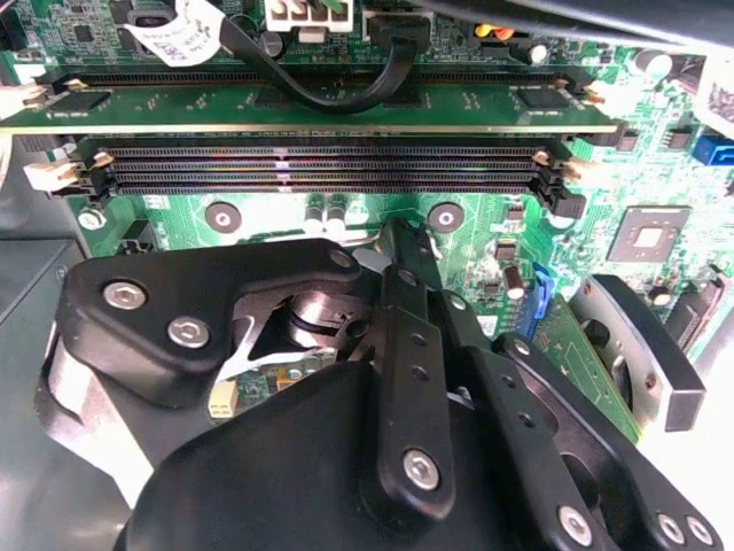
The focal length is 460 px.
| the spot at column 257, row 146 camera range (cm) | 13.1 |
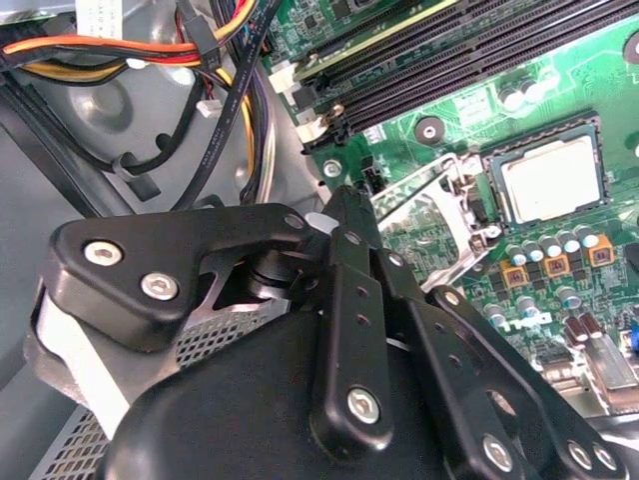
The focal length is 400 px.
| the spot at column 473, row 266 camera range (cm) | 19.6 |
